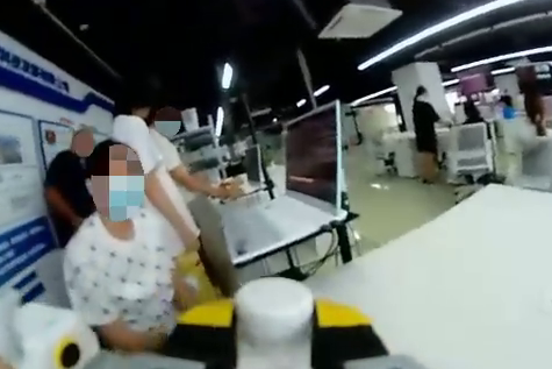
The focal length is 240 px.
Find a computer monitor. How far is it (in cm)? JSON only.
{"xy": [313, 134], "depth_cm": 58.6}
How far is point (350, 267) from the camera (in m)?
0.564
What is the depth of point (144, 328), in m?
0.592
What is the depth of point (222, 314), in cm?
9.6
